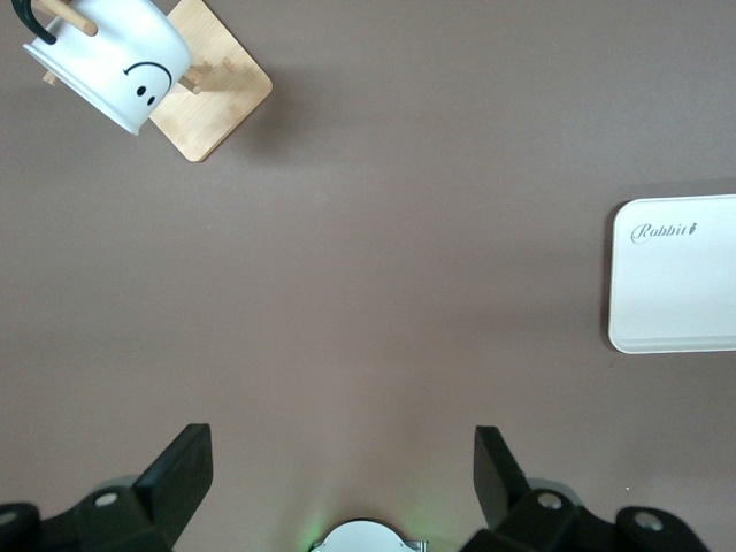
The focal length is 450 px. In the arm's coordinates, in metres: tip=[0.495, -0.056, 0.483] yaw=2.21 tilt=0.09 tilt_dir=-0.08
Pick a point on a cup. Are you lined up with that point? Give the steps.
Cup: pixel (123, 68)
Going straight down, the gripper lands at: (384, 271)
Offset right in the picture ~ -0.187 m
Offset up in the picture ~ 0.200 m
Picture right, in the arm's axes = (cos(yaw), sin(yaw)) = (cos(2.21), sin(2.21)) = (-0.597, 0.803)
Picture up, in the arm's axes = (-sin(yaw), cos(yaw)) = (-0.803, -0.597)
Move = offset right * picture right + offset up * picture up = -0.187 * (-0.597, 0.803) + 0.200 * (-0.803, -0.597) = (-0.049, -0.270) m
Target = tip + move = (0.495, -0.056) + (-0.049, -0.270) = (0.446, -0.326) m
Distance to move = sqrt((-0.049)**2 + (-0.270)**2) = 0.274 m
Lined up (within 0.02 m)? 0.274 >= 0.02, so no
